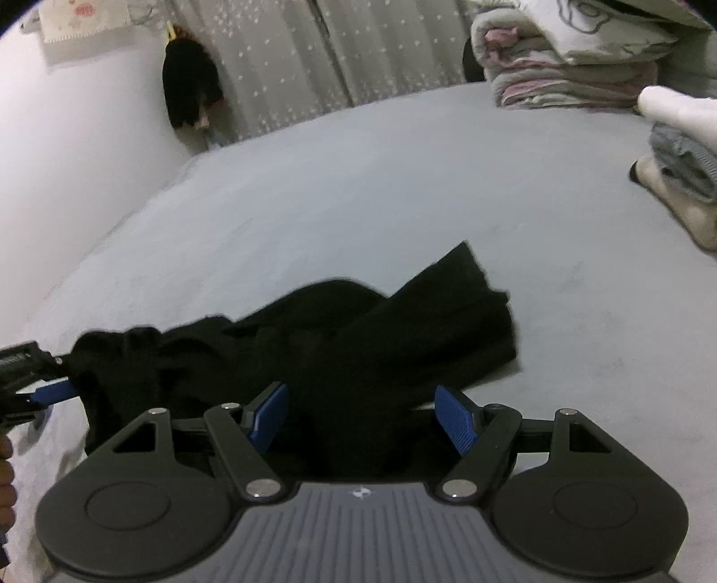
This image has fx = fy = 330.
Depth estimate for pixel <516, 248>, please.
10.3 inches
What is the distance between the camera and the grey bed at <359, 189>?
17.9 inches
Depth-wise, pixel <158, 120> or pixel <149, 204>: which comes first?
Pixel <149, 204>
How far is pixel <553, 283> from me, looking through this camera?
8.7 inches
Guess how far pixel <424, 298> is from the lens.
7.7 inches
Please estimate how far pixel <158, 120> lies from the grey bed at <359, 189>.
95.5 inches
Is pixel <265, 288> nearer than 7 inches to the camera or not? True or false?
False
